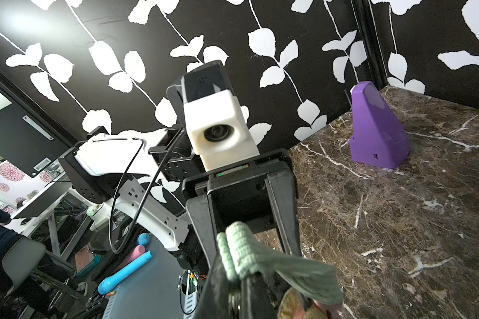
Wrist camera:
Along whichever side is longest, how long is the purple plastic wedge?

About 16.1 cm

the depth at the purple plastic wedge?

About 46.4 cm

